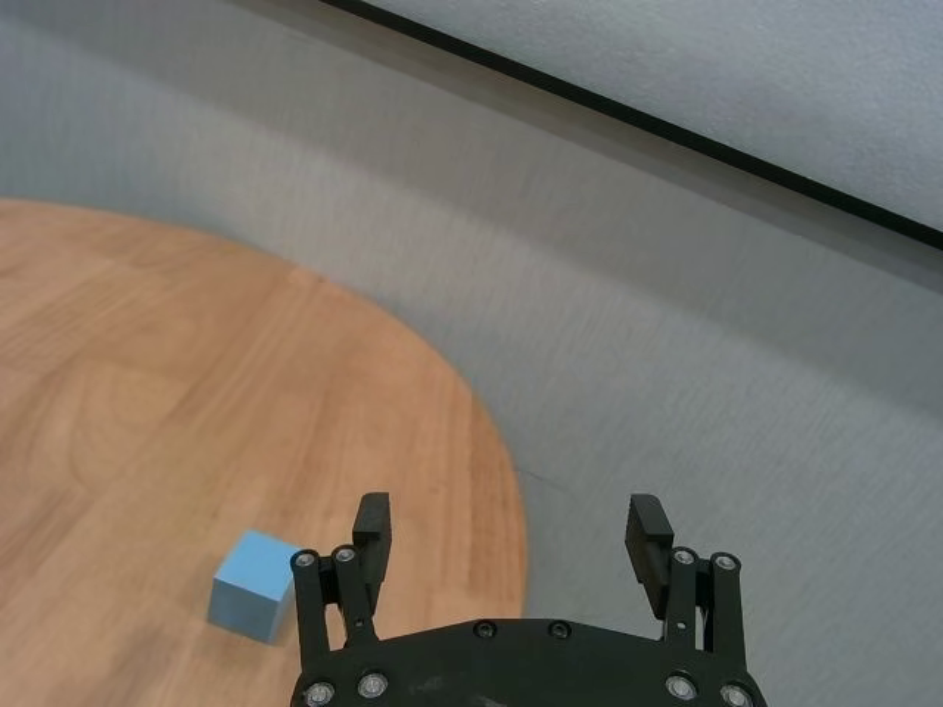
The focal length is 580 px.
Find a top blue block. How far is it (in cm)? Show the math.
Location: (257, 567)
Edge pixels: (248, 591), (269, 536)
Apparent size = √((269 − 248)² + (591 − 536)²) = 59 px
Actual size ≈ 2.7 cm
Distance = focal length × actual size / apparent size = 580 × 2.7 / 59 = 26.5 cm
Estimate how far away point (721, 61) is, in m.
0.43
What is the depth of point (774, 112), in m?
0.43
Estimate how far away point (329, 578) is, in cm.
13.8
